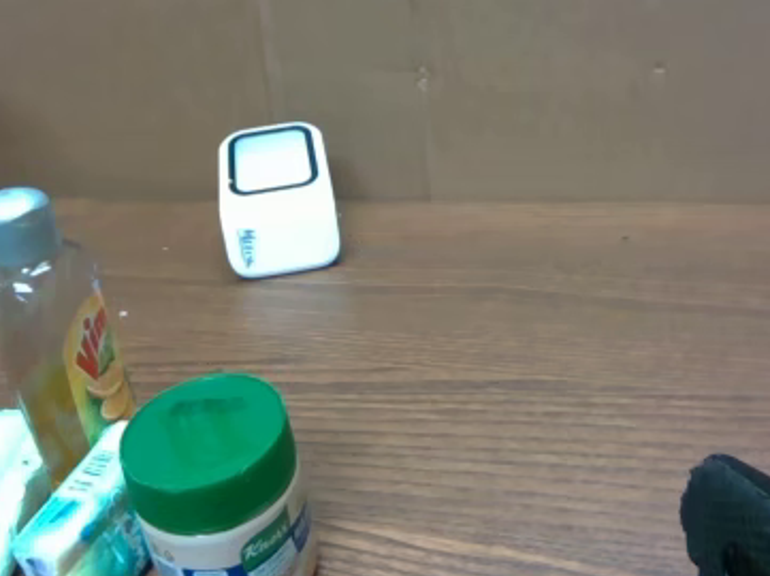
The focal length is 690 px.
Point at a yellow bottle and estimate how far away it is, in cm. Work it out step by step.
Pixel: (52, 331)
Edge pixels: (9, 187), (87, 449)
Size in pixels = sqrt((87 - 9)^2 + (449 - 187)^2) = 273 px
True size ≈ 12.6 cm
Distance = focal length * true size / size in pixels = 690 * 12.6 / 273 = 31.8 cm
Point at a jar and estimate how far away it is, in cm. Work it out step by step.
Pixel: (207, 442)
Edge pixels: (138, 521), (302, 483)
Size in pixels = sqrt((302 - 138)^2 + (521 - 483)^2) = 168 px
True size ≈ 6.3 cm
Distance = focal length * true size / size in pixels = 690 * 6.3 / 168 = 25.9 cm
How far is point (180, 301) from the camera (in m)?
0.538
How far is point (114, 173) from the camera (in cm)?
76.7
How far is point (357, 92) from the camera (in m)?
0.634
